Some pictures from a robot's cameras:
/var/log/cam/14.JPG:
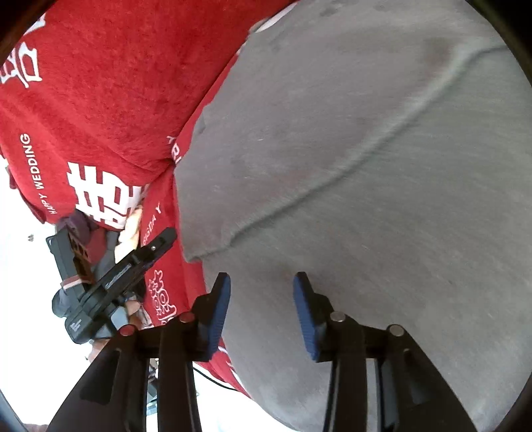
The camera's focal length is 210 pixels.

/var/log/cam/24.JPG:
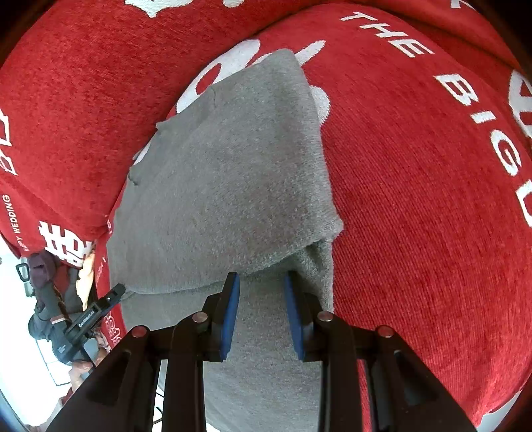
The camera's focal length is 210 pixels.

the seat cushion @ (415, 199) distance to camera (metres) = 0.095
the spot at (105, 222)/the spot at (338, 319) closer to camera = spot at (338, 319)
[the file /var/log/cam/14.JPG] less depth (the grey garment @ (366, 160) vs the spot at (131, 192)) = grey garment @ (366, 160)
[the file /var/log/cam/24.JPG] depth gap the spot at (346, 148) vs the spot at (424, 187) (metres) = 0.031
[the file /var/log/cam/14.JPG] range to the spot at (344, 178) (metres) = 0.118
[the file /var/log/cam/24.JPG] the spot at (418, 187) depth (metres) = 0.094
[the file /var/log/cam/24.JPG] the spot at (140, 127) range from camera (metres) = 0.249
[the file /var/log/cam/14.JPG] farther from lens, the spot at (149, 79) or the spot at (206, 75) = spot at (206, 75)
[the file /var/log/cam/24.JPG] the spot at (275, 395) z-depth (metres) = 0.130
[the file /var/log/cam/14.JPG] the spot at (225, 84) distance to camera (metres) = 0.218
